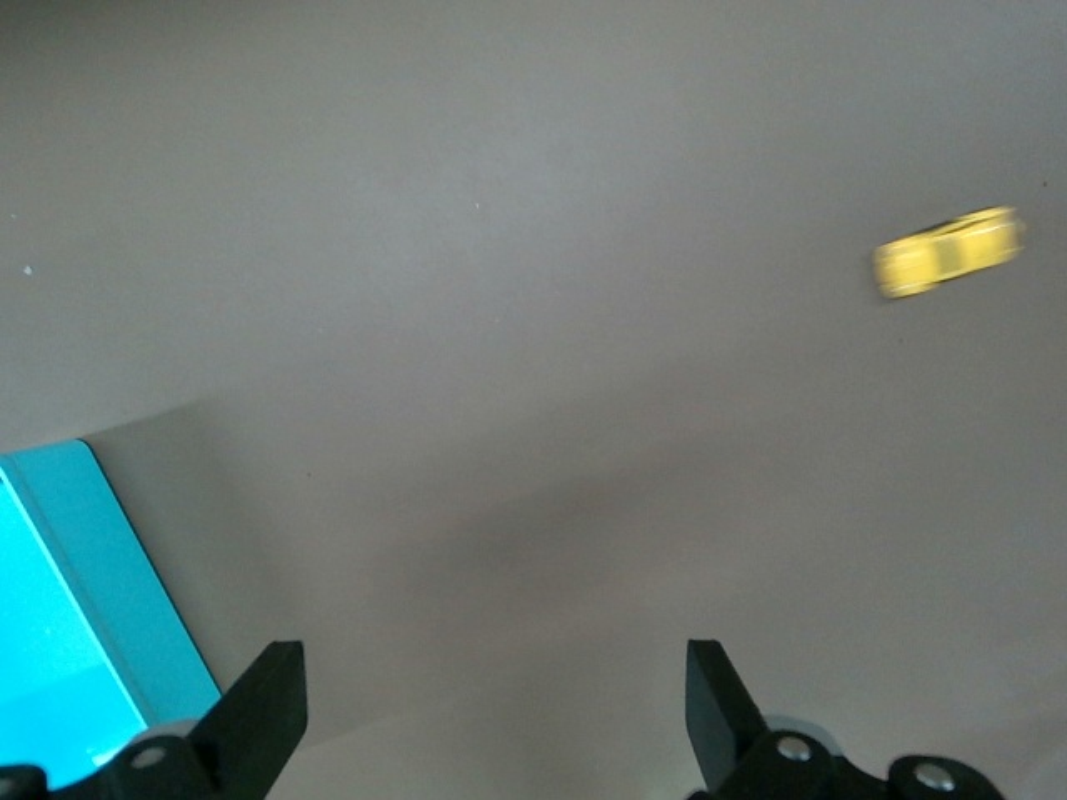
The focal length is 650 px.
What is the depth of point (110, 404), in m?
0.542
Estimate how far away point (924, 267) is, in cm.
54.2
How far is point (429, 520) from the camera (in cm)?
57.0
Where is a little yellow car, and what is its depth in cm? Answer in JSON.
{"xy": [949, 254], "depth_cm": 54.0}
